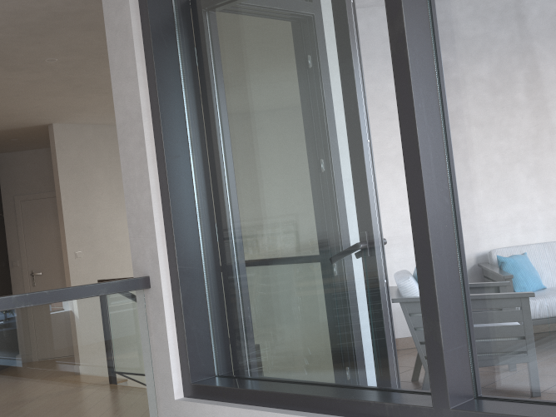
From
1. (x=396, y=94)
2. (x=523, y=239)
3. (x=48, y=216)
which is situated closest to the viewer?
(x=523, y=239)

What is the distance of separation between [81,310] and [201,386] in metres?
0.54

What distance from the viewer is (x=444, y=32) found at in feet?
6.97

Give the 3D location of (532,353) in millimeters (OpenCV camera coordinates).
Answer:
(692, 394, 1970)

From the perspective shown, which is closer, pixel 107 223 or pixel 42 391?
pixel 42 391

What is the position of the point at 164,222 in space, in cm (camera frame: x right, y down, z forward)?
(-46, 6, 300)

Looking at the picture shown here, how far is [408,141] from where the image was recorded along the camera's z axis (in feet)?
6.84

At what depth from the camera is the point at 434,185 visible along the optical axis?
2090mm

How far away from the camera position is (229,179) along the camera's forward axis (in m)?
2.88

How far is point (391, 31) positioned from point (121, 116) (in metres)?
1.39

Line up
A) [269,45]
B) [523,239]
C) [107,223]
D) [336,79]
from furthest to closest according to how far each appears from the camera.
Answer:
1. [107,223]
2. [269,45]
3. [336,79]
4. [523,239]

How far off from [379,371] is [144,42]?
162 centimetres

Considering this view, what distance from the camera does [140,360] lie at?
297cm

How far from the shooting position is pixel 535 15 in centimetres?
192

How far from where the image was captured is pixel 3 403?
8.52 feet

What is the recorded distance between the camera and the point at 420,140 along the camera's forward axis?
2.07m

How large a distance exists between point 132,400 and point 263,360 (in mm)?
567

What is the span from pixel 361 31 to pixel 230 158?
776 millimetres

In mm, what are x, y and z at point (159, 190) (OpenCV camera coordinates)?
(-476, -73, 3005)

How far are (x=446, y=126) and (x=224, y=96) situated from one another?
40.7 inches

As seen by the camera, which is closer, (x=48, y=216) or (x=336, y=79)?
(x=336, y=79)

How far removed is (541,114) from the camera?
1.92 metres

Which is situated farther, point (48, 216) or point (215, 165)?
point (48, 216)
